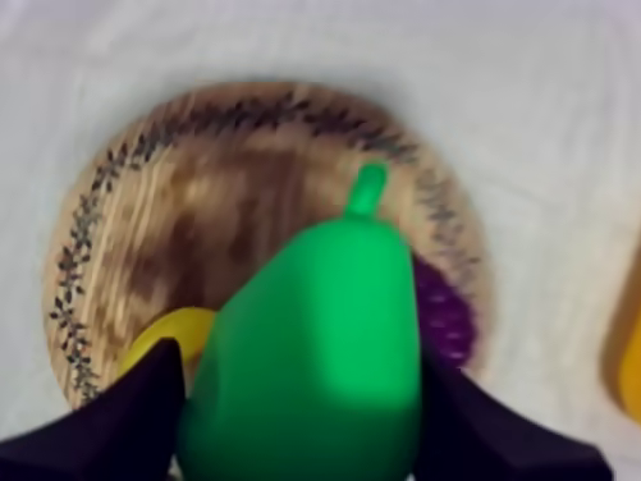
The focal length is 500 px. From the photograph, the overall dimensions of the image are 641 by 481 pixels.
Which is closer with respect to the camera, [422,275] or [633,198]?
[422,275]

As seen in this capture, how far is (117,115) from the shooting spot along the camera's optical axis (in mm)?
317

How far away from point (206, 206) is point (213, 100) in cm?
7.0

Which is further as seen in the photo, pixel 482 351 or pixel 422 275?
pixel 482 351

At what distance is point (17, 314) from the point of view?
1.042ft

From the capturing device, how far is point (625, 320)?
0.34 m

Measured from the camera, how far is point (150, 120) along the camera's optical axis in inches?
12.25

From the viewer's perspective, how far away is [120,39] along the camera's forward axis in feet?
1.04

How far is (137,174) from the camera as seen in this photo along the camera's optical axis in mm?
314

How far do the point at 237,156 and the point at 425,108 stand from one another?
13.2 centimetres

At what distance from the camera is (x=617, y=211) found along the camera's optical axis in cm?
33.9

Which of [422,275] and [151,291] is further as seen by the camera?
[151,291]

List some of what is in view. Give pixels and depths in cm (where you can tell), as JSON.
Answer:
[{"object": "board", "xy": [123, 244], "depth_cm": 31.7}, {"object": "pear", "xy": [315, 346]}]

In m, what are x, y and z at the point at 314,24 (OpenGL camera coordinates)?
(-0.004, 0.150, -0.323)

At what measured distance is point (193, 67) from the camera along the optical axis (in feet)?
1.05

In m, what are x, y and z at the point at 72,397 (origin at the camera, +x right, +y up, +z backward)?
(-0.178, -0.113, -0.312)

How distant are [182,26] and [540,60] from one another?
0.26 m

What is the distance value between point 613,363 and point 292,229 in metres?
0.28
